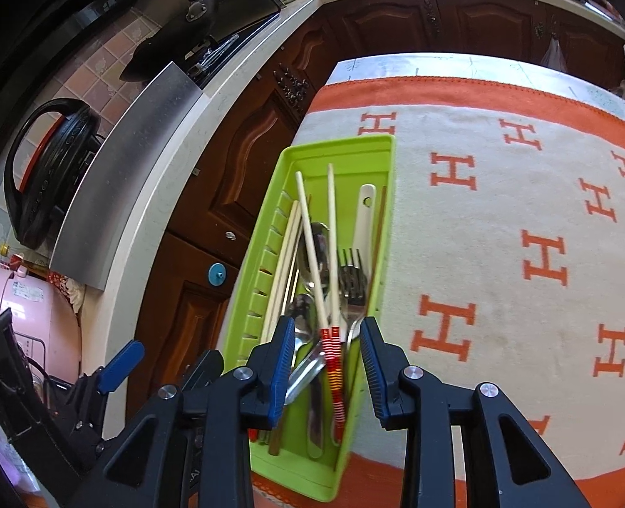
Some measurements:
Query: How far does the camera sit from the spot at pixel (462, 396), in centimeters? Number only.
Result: 6.4
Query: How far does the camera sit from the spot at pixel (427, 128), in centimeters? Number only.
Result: 24.3
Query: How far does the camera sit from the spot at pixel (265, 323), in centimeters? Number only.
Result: 22.3
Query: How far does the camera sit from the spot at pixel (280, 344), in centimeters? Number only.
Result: 9.8
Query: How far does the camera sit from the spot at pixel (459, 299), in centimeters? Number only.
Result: 17.2
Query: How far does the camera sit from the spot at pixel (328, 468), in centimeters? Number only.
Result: 15.6
